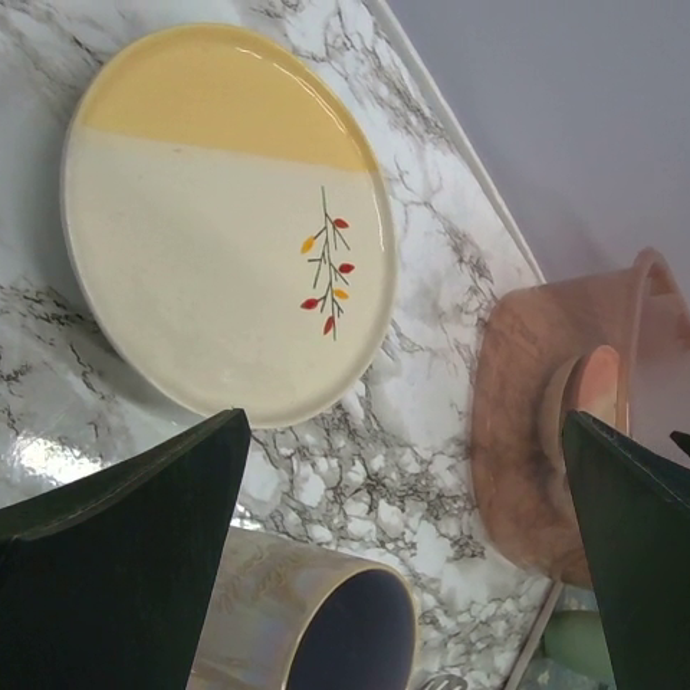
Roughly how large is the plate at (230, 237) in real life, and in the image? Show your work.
Physical size ≈ 20.1 cm
Edges: (164, 32), (294, 423)
Size in the image = √((294 - 164)² + (423 - 32)²) = 412 px
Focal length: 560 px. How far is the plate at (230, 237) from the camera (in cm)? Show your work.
Distance from the camera = focal length · physical size / size in the image = 560 · 20.1 / 412 = 27.3 cm
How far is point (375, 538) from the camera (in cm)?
42.4
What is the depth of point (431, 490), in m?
0.487
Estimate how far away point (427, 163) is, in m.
0.495
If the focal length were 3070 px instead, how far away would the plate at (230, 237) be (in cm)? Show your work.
Distance from the camera = focal length · physical size / size in the image = 3070 · 20.1 / 412 = 149.8 cm
